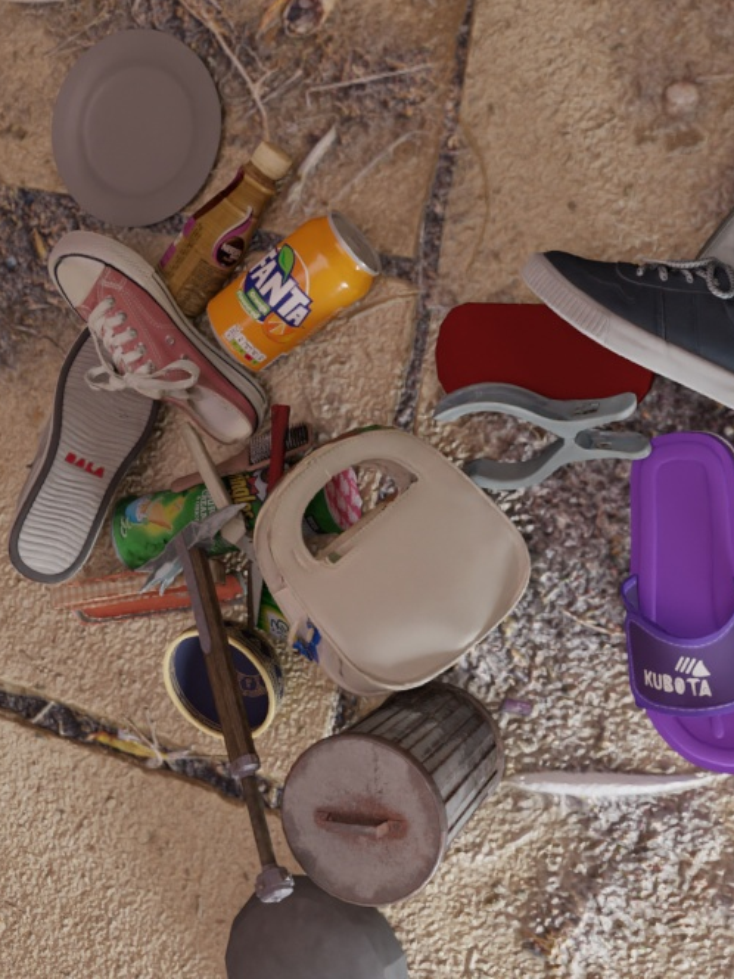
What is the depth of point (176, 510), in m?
1.166
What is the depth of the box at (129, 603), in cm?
125.4
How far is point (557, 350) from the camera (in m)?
1.067
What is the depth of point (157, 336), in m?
1.129
